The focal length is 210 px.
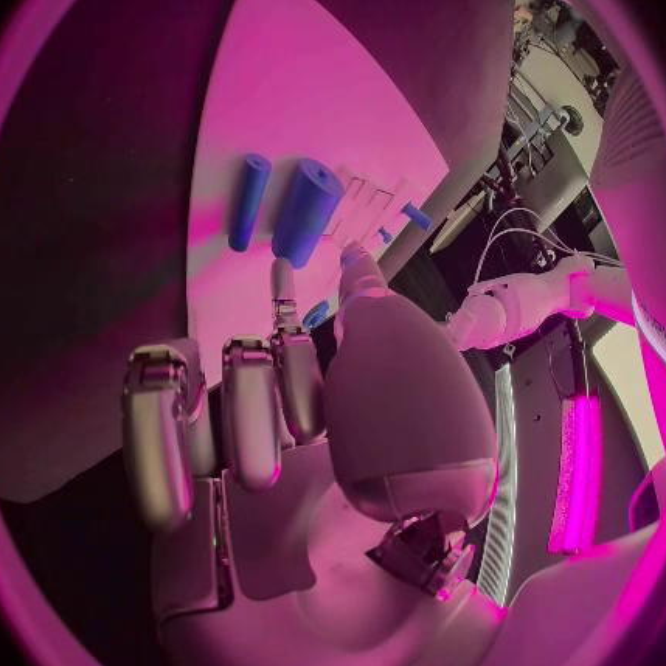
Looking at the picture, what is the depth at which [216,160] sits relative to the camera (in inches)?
3.13

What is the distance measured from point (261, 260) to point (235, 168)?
8.2cm

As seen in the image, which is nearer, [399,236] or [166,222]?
[166,222]

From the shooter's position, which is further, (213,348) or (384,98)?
(213,348)

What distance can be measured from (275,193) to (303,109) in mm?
49

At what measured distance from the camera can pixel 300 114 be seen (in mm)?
89

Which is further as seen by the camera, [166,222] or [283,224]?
[283,224]

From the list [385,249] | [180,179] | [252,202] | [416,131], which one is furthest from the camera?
[385,249]

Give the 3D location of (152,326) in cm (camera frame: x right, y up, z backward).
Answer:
(-14.2, 0.2, -12.9)

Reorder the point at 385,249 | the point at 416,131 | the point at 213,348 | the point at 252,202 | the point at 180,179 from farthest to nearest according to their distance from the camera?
the point at 385,249 > the point at 213,348 > the point at 416,131 > the point at 252,202 > the point at 180,179

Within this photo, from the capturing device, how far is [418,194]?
29.6 centimetres

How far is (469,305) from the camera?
0.357 m

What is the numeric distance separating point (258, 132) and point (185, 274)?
0.290 feet

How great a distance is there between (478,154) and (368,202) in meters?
0.411

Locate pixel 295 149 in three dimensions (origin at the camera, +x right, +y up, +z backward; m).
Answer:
(-0.022, 0.089, -0.106)

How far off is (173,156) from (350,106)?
0.105 meters

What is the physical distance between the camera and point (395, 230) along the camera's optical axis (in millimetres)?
361

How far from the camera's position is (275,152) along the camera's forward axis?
9.9 centimetres

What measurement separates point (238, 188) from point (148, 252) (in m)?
0.061

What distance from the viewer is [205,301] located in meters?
0.154

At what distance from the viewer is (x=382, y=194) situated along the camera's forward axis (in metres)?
0.178

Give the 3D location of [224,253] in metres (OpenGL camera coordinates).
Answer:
(-0.077, 0.045, -0.132)

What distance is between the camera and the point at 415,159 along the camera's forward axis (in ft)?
0.663
